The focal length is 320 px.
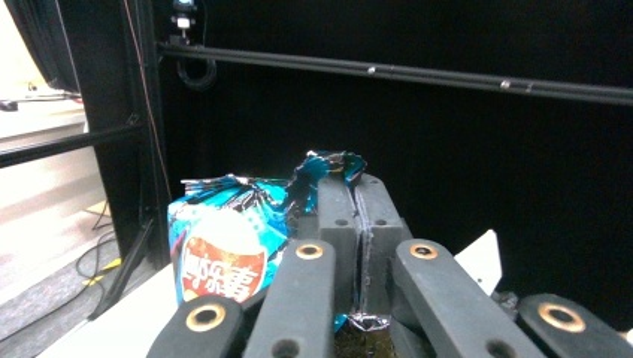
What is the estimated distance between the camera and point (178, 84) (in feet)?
4.450

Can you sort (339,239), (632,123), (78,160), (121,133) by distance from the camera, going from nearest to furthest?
(339,239), (632,123), (121,133), (78,160)

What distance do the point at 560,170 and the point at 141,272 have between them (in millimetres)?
1741

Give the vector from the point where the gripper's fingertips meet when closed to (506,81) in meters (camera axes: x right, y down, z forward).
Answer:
(0.591, -0.312, 0.895)

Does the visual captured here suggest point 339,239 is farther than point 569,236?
No

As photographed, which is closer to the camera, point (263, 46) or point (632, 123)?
point (632, 123)

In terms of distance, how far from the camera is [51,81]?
167.4 cm

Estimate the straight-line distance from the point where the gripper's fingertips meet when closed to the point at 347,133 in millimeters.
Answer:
1142

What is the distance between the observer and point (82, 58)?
3.384ft

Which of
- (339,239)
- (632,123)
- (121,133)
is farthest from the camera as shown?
(121,133)

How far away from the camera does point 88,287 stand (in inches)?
56.01

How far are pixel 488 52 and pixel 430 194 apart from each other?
513 millimetres

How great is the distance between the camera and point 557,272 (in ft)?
3.765

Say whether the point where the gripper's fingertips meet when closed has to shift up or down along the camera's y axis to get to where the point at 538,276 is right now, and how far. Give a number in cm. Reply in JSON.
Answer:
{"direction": "down", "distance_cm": 35.5}

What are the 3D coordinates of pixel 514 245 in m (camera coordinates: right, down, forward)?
(0.726, 0.244, 1.169)

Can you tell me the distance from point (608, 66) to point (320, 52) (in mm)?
888

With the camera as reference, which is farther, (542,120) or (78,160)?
(78,160)

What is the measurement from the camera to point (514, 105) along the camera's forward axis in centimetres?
103.7

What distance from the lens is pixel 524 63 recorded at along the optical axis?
100.6cm

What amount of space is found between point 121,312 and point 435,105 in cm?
104.6

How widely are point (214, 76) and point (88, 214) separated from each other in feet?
3.558

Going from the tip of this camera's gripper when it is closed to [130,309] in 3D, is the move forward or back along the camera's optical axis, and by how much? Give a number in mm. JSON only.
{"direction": "forward", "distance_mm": 403}

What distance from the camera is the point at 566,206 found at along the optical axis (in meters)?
1.075

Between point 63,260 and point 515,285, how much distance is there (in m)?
2.019

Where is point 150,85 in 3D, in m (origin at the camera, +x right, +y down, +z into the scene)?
(-0.640, -0.360, 1.247)

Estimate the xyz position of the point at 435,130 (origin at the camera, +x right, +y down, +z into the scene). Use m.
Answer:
(0.422, -0.168, 1.133)

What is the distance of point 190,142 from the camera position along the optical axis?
4.758 feet
